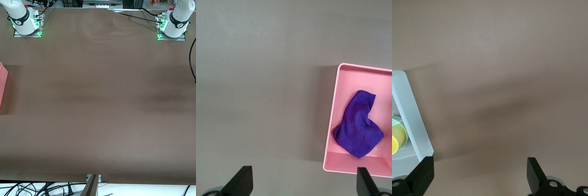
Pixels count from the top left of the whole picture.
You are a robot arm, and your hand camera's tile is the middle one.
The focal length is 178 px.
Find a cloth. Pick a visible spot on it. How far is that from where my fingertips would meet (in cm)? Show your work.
Where the fingertips would meet: pixel (306, 171), depth ≈ 16.4 cm
Cloth: pixel (358, 128), depth ≈ 56.9 cm
Forward = object depth - fingertip depth = 56.9 - 16.4 = 40.5 cm
Right of the fingertips ≈ 14.0 cm
Down from the fingertips ≈ 1.2 cm
Straight-line distance = √(forward² + right² + down²) = √(40.5² + 14.0² + 1.2²) = 42.9 cm
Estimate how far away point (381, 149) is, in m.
0.627
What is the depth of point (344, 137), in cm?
59.4
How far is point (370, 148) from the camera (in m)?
0.586
